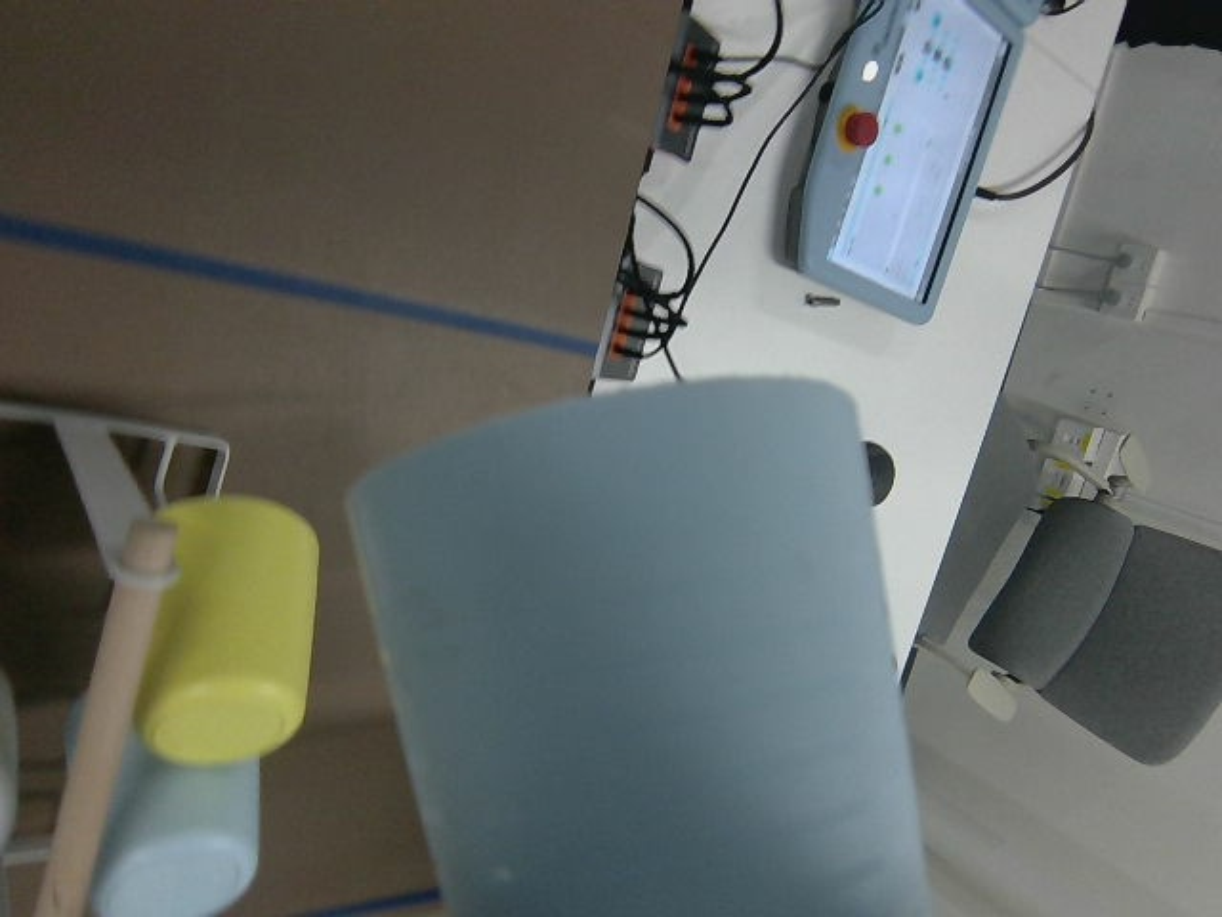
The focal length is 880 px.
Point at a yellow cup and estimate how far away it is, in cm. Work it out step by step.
Position in the image: (226, 669)
Opposite edges: (214, 763), (244, 497)
Span in the image = √((244 − 214)² + (763 − 497)²) = 268 px
Actual span ≈ 10.0 cm
Distance = focal length × actual span / span in the image = 880 × 10.0 / 268 = 32.8 cm
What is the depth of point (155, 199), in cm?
38.8
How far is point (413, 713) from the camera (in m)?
0.12
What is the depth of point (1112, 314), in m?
2.14
